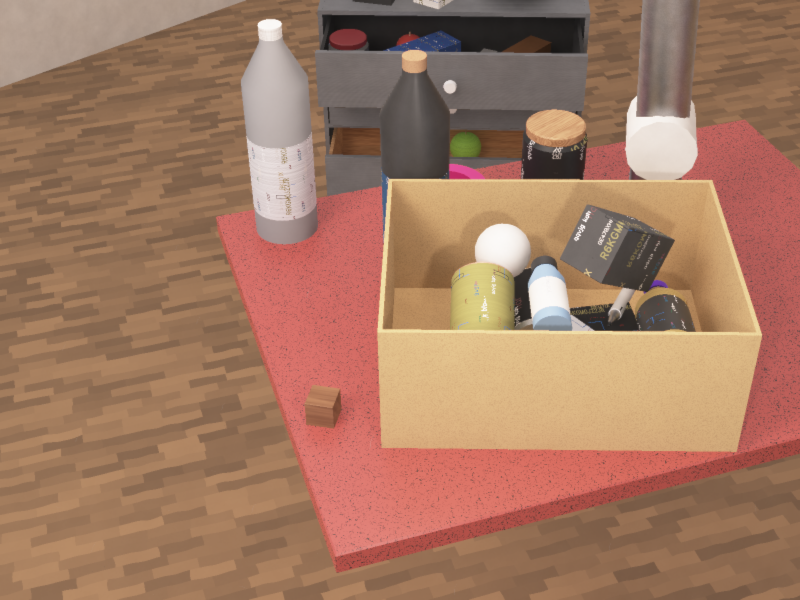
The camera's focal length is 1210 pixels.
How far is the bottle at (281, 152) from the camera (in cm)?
169.9
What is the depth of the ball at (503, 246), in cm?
145.6
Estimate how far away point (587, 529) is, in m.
2.405
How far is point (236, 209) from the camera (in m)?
3.333
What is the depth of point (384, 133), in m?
1.498
